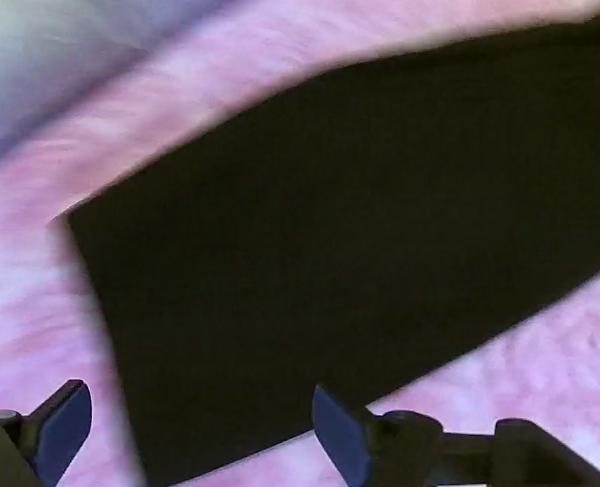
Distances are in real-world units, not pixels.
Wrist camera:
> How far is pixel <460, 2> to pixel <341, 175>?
approximately 15.1 centimetres
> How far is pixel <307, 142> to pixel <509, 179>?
approximately 10.4 centimetres
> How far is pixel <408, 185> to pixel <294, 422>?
approximately 12.2 centimetres
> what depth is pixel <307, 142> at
approximately 26.6 centimetres
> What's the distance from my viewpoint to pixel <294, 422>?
approximately 21.6 centimetres
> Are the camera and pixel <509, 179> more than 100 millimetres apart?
yes
